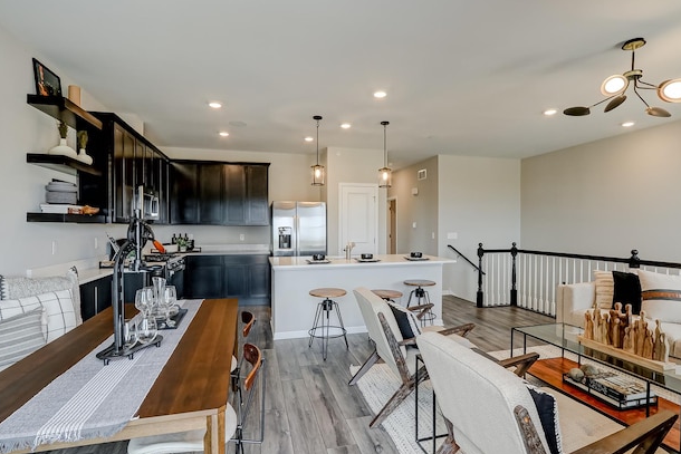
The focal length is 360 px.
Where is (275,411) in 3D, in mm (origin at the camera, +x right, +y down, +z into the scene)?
(-488, 1378, 2701)

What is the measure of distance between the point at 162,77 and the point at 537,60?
11.3 feet

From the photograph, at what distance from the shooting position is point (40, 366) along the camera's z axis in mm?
1502

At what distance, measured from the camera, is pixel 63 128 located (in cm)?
329

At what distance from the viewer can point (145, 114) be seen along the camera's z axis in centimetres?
464

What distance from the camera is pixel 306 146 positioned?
6.45 meters

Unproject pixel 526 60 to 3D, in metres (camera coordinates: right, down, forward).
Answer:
(1.61, -1.44, 3.08)

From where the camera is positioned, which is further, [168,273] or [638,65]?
[168,273]

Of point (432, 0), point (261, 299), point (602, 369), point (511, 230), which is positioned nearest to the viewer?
point (432, 0)

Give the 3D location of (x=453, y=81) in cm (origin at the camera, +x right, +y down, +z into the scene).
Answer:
(113, -145, 355)

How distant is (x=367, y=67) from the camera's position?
325 centimetres

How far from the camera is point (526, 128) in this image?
5207 mm

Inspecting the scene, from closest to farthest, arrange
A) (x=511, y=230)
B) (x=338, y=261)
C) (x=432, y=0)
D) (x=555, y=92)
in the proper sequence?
(x=432, y=0), (x=555, y=92), (x=338, y=261), (x=511, y=230)

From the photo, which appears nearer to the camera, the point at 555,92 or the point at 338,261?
the point at 555,92

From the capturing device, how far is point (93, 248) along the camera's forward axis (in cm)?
425

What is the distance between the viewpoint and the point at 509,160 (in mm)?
7513

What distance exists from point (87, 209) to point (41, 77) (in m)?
1.16

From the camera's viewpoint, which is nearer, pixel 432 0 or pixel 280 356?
pixel 432 0

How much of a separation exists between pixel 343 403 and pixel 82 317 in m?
2.44

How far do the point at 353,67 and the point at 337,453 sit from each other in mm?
3017

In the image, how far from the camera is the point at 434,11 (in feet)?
7.88

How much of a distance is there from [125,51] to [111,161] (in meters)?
1.25

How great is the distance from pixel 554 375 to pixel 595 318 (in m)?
0.55
